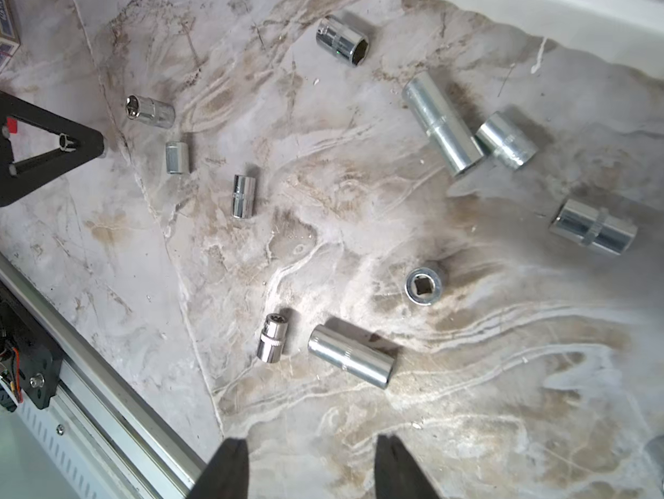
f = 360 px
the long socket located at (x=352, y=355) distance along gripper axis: 9 centimetres
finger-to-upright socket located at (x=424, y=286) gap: 10 centimetres
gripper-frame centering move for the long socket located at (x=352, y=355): right by 2 centimetres, down by 5 centimetres
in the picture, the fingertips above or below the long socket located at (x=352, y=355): below
